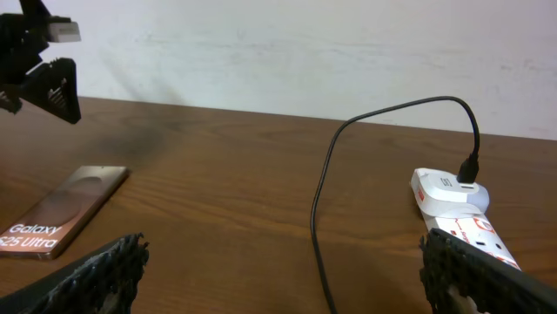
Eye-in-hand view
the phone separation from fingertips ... 341 millimeters
